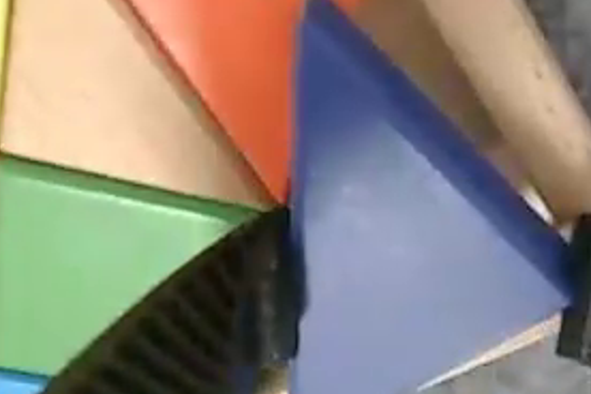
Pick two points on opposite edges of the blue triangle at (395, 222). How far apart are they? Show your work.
True size ≈ 3.0 cm
Edges: (291, 221), (546, 224)
Apparent size = sqrt((546 - 291)^2 + (224 - 221)^2) = 255 px
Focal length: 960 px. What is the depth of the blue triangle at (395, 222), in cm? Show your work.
Depth = focal length * true size / apparent size = 960 * 3.0 / 255 = 11.3 cm
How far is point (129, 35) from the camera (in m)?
0.106
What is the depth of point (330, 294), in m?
0.114
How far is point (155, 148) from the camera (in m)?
0.113
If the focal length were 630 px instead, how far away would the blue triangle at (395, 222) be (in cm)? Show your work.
Depth = focal length * true size / apparent size = 630 * 3.0 / 255 = 7.4 cm
